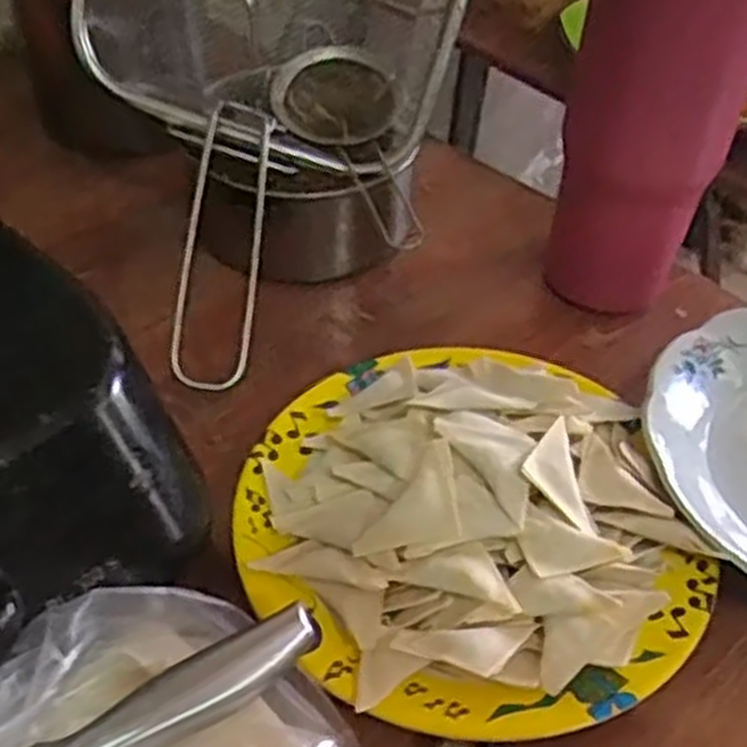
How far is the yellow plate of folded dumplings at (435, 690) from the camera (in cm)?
42.4
